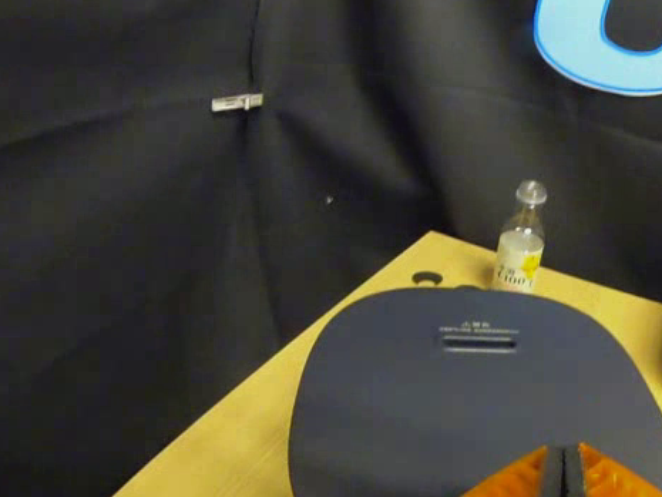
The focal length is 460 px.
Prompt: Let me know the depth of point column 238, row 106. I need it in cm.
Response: around 83.9 cm

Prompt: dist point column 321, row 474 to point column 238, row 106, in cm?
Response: around 79.6 cm

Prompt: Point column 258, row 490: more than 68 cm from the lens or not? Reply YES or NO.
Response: NO

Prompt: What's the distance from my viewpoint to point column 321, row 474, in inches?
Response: around 7.0 in

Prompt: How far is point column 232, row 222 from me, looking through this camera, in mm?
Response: around 961 mm

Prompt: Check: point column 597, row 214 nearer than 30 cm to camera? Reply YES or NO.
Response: NO

